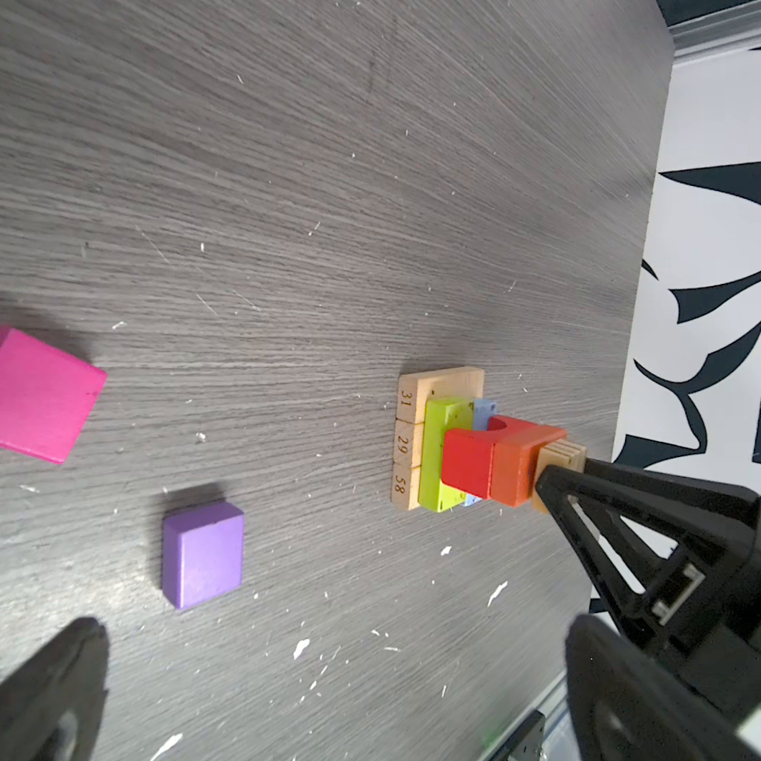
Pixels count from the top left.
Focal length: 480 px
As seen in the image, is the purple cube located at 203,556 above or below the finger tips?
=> above
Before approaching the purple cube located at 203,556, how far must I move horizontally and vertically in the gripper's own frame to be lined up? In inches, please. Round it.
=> left: 2 inches, down: 2 inches
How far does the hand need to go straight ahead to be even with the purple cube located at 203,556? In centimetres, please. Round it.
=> 7 centimetres
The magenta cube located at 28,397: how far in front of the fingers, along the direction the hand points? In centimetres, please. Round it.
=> 6 centimetres
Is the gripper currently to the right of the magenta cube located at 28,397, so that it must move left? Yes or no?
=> yes
